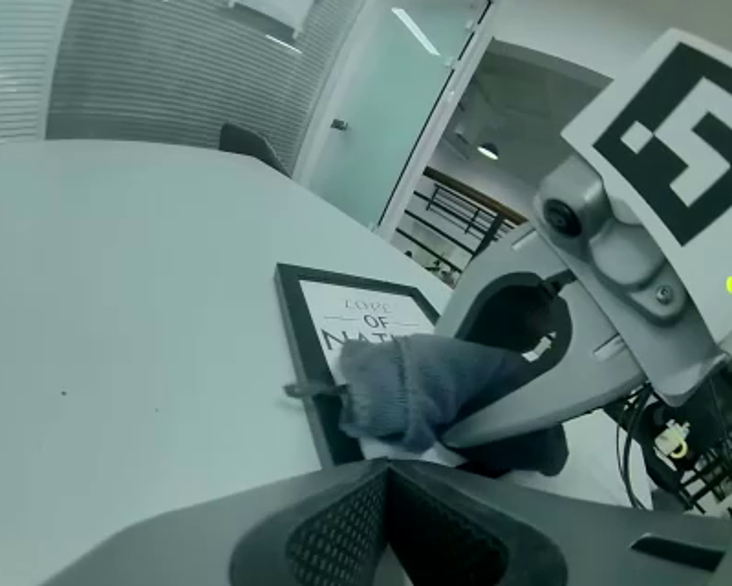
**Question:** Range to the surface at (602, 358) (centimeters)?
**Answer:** 8.0

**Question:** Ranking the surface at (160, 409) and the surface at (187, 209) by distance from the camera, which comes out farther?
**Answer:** surface at (187, 209)

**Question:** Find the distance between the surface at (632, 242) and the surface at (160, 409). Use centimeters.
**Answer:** 19.7

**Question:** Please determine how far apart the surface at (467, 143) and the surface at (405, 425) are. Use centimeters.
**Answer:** 616.8

